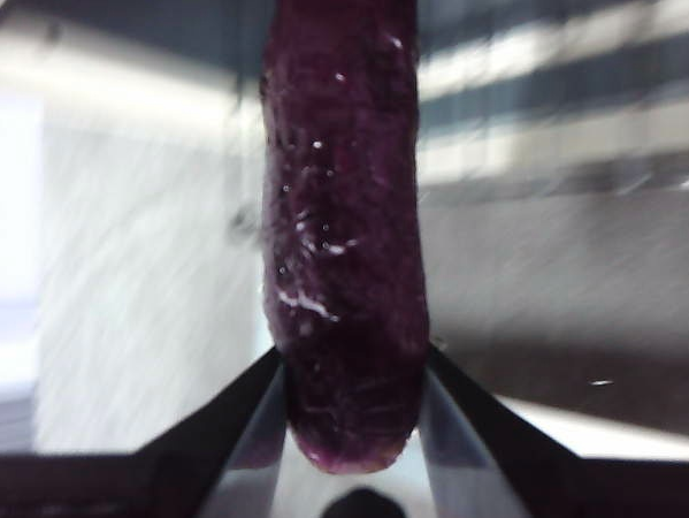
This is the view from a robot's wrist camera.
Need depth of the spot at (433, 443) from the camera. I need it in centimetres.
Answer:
10.9 centimetres
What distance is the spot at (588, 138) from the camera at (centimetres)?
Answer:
21.4 centimetres
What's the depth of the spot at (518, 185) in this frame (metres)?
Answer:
0.235 metres
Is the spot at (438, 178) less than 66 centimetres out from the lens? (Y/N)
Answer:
Y
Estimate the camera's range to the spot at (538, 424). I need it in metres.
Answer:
0.229 metres
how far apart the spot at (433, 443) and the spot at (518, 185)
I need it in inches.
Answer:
6.2 inches
